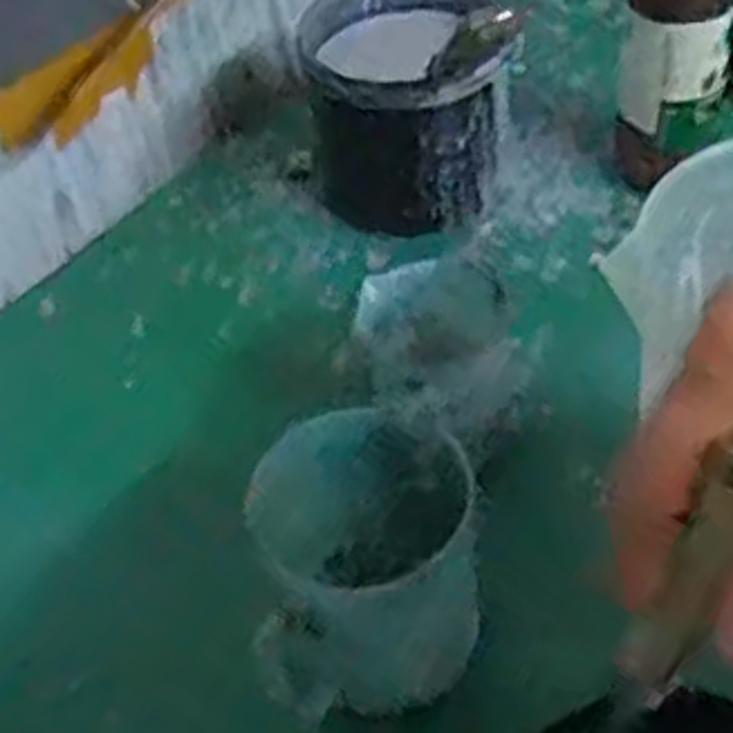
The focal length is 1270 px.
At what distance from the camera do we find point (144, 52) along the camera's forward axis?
31.93 inches

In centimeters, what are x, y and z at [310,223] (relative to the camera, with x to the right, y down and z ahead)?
(-3.4, -8.9, 78.3)

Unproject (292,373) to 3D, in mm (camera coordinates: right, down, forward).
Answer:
(-42, 4, 724)

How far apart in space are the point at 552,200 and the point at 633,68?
0.328 feet

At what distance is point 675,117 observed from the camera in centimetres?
73.9

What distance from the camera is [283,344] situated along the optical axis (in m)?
0.737

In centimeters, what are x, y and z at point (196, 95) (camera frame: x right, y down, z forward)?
(-11.5, -18.4, 86.3)

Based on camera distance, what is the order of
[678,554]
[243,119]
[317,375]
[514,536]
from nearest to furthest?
[678,554] → [514,536] → [317,375] → [243,119]

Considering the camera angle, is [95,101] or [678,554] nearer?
[678,554]

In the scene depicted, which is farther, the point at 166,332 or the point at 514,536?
the point at 166,332

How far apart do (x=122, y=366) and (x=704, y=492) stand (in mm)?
474

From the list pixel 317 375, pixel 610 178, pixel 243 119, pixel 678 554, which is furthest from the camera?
pixel 243 119

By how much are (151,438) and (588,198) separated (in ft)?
1.001

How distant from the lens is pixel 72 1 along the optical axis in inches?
29.71

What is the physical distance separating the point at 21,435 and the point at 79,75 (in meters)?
0.228

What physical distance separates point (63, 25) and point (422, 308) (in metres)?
0.289

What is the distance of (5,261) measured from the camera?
31.77 inches

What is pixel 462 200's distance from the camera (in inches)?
29.39

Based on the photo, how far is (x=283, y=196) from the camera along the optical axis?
2.620 feet

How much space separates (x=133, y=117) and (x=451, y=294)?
0.292 m

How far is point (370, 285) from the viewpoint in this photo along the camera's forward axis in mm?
630

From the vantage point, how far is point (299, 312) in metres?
0.746

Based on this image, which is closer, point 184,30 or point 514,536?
point 514,536
